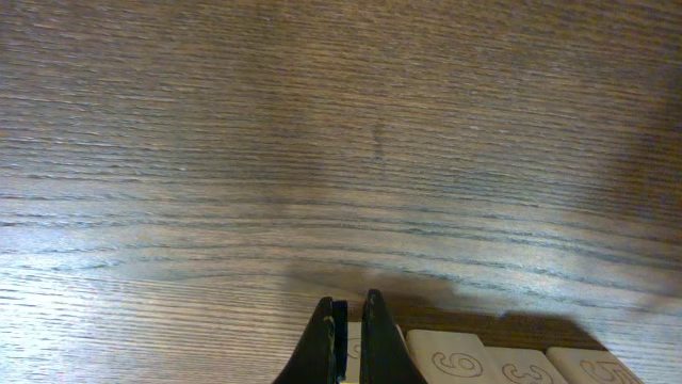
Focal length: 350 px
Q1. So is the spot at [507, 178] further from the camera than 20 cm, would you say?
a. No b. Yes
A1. a. No

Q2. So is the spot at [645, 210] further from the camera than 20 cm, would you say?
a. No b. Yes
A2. a. No

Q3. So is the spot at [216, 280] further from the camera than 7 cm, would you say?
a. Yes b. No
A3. a. Yes

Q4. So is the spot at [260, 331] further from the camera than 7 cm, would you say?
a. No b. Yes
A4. b. Yes

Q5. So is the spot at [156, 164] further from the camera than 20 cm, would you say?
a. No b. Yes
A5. a. No

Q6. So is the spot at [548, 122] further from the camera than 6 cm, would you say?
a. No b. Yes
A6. b. Yes

